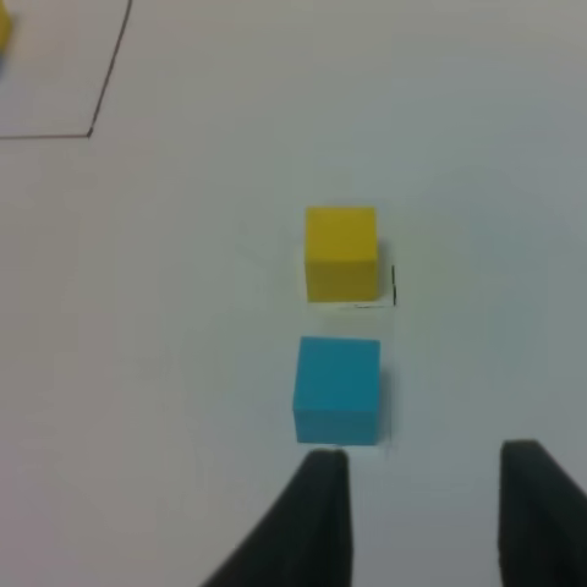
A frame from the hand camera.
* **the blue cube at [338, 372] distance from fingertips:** 25.1 cm
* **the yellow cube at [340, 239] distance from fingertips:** 30.8 cm
